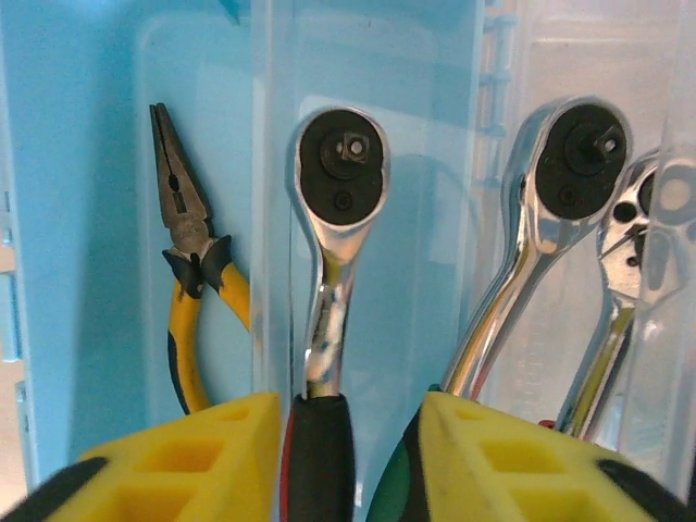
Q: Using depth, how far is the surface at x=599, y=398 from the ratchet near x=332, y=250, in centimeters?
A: roughly 8.2 cm
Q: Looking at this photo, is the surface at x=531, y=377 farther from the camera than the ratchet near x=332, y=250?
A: yes
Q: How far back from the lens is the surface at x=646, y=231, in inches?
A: roughly 4.0 in
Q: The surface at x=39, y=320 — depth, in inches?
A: roughly 5.9 in
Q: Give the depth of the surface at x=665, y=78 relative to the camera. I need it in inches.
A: roughly 7.0 in
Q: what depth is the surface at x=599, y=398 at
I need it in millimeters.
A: roughly 113 mm
